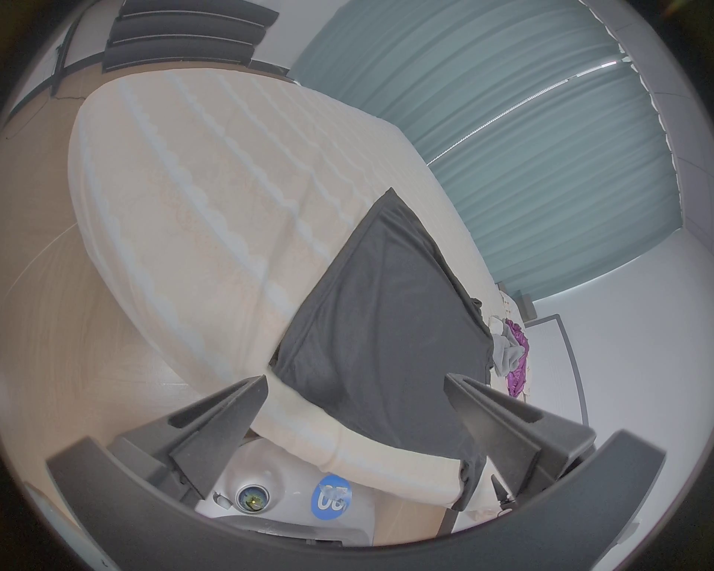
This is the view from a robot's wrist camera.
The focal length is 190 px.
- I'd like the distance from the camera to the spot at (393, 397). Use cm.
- 20.6 cm
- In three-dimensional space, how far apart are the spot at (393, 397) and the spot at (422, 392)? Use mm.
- 67 mm
